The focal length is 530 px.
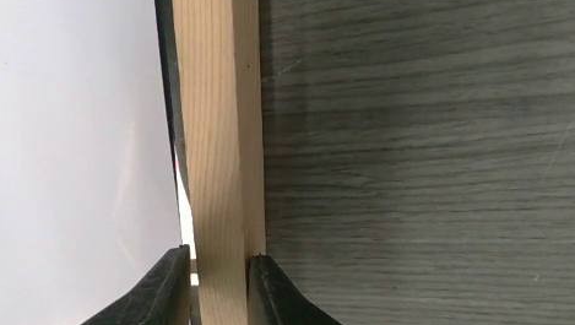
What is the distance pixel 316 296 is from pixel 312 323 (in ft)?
0.249

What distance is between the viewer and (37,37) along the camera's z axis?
0.158 meters

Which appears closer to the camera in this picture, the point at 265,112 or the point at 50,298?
the point at 265,112

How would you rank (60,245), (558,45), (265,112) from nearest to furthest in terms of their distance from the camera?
1. (558,45)
2. (265,112)
3. (60,245)

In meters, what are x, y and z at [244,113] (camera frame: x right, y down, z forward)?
(-0.011, -0.012, 0.132)

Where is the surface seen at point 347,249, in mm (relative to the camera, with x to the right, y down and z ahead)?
(17, 26, 158)

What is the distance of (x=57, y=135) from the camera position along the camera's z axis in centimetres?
16.8

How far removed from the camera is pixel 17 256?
0.192 m

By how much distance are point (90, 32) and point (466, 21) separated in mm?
102

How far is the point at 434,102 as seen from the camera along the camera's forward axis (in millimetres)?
139

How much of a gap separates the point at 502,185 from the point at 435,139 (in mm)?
21

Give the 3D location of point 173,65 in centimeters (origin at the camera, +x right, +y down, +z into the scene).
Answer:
(-3.3, -2.8, 15.1)

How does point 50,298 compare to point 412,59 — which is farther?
point 50,298

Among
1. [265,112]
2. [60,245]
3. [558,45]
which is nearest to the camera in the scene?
[558,45]

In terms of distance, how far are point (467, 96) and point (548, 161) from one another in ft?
0.083

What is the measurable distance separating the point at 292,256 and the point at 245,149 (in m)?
0.044

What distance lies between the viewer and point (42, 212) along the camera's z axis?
0.181 meters

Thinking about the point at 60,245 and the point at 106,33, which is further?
the point at 60,245

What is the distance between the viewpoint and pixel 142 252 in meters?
0.176

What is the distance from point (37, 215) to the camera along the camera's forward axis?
18.2cm

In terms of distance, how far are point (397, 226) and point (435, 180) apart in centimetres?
1.7

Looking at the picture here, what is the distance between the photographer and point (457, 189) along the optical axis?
0.145 m

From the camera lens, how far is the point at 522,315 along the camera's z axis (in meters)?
0.152
